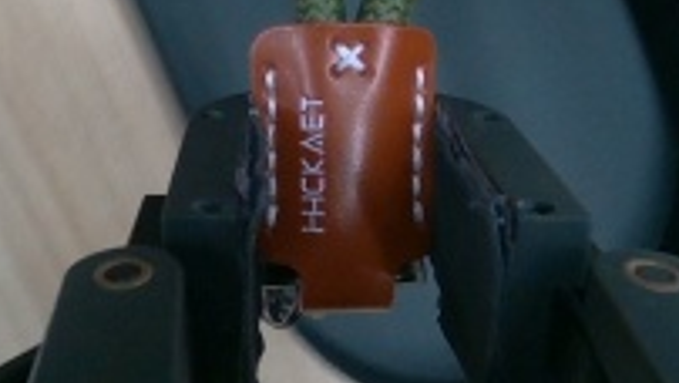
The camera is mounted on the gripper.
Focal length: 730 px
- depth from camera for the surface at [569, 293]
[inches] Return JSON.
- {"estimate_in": 3.0}
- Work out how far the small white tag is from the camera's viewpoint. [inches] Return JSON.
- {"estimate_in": null}
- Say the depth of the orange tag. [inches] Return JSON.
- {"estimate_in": 3.6}
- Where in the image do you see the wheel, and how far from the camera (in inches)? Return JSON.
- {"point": null, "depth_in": null}
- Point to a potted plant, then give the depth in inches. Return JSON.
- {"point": null, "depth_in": null}
